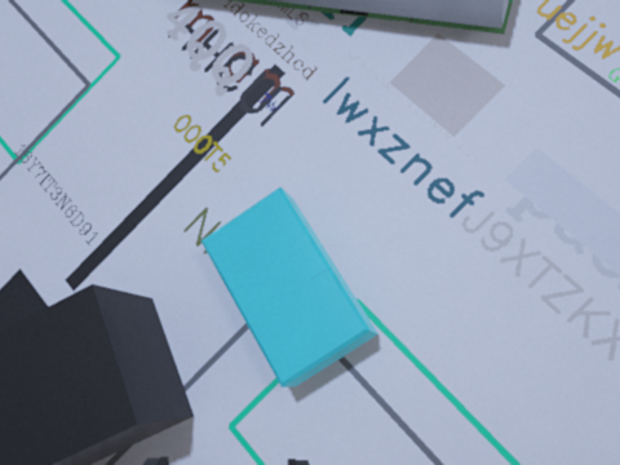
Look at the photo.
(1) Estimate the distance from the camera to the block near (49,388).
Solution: 237 millimeters.
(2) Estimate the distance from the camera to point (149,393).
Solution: 243 millimeters.
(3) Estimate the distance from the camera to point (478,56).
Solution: 273 millimeters.
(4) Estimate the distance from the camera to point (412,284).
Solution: 260 millimeters.
